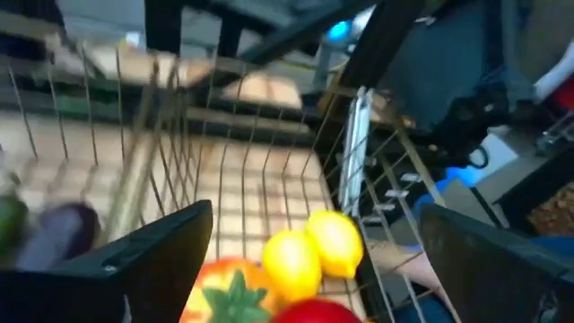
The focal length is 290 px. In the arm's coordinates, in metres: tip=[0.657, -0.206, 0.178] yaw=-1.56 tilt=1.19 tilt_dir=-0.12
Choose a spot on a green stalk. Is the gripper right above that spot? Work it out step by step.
Green stalk: pixel (229, 292)
Going straight down, the gripper lands at: (252, 317)
Offset right in the picture ≈ -0.018 m
Offset up in the picture ≈ 0.013 m
Picture right, in the arm's axes = (cos(yaw), sin(yaw)) = (cos(-1.56), sin(-1.56)) = (0.011, -1.000)
Picture up, in the arm's axes = (-sin(yaw), cos(yaw)) = (1.000, 0.011)
Move = offset right · picture right + offset up · picture up = -0.018 · (0.011, -1.000) + 0.013 · (1.000, 0.011) = (0.013, 0.018) m
Target = tip + move = (0.657, -0.206) + (0.013, 0.018) = (0.670, -0.188) m
Distance to move = √(0.013² + 0.018²) = 0.022 m
Lined up (within 0.02 m)? 0.022 ≥ 0.02, so no
